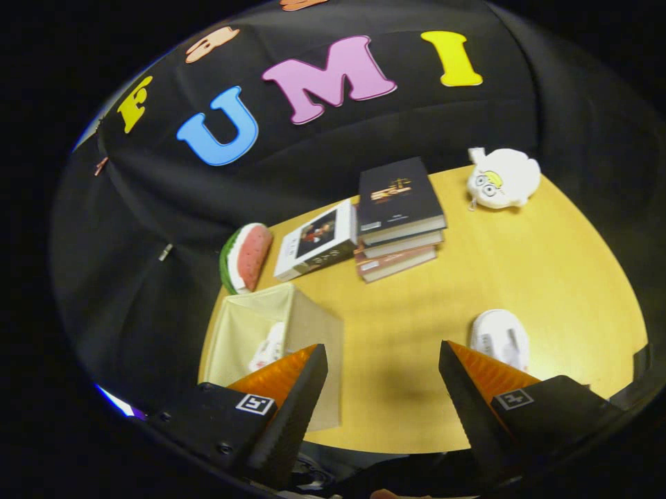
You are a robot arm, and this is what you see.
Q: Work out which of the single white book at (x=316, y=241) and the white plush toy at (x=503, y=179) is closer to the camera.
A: The white plush toy
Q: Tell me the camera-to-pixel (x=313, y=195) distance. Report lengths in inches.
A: 33.3 in
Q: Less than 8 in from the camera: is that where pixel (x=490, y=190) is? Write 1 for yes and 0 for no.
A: 0
